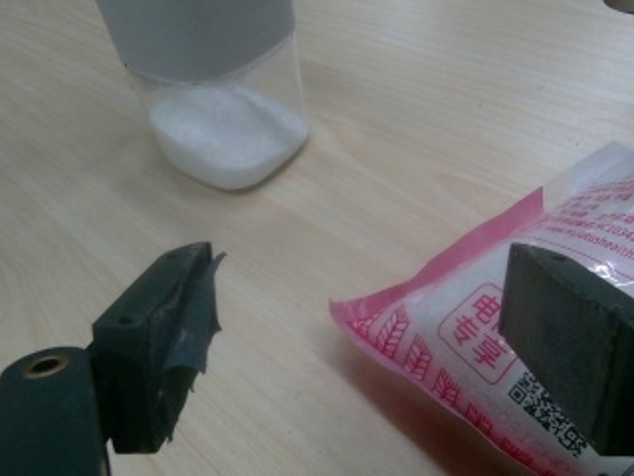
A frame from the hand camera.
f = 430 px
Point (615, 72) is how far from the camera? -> 10.7 inches
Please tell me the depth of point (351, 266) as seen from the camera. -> 7.7 inches
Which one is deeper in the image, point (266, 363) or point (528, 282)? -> point (266, 363)
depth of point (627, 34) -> 11.9 inches
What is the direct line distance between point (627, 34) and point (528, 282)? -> 12.4 inches
